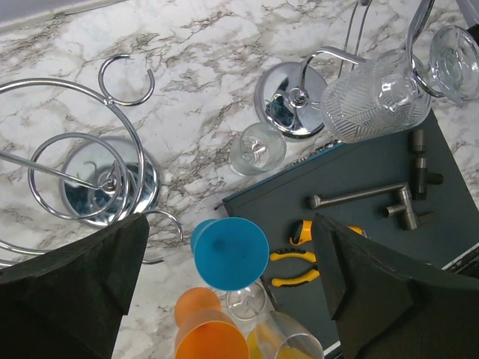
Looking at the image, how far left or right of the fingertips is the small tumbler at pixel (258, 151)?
3.0 centimeters to the right.
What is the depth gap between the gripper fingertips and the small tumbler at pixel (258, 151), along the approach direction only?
About 21.8 centimeters.
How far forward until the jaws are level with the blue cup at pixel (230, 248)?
About 8.9 centimeters.
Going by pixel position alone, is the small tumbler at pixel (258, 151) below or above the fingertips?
Above.
